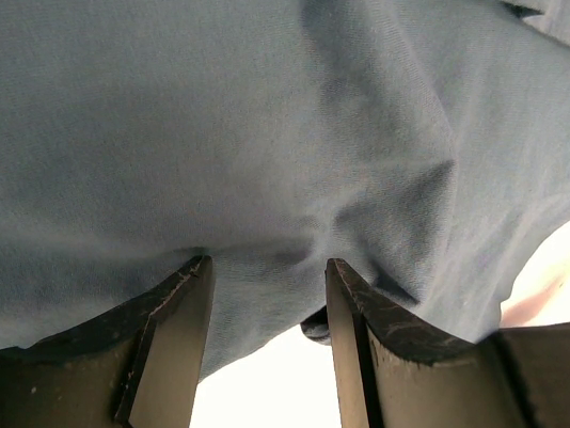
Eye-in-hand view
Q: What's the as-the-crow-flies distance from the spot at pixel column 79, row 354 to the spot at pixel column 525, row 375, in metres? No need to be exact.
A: In the real scene, the spot at pixel column 79, row 354 and the spot at pixel column 525, row 375 are separated by 0.06 m, point to point.
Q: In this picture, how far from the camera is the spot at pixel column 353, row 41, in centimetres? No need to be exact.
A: The z-distance from the camera to the spot at pixel column 353, row 41 is 12 cm.
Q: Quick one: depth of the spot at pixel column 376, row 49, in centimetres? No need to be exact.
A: The spot at pixel column 376, row 49 sits 13 cm from the camera.
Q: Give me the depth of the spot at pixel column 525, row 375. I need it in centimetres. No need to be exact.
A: The estimated depth of the spot at pixel column 525, row 375 from the camera is 3 cm.
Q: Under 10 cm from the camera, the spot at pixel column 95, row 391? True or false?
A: True.
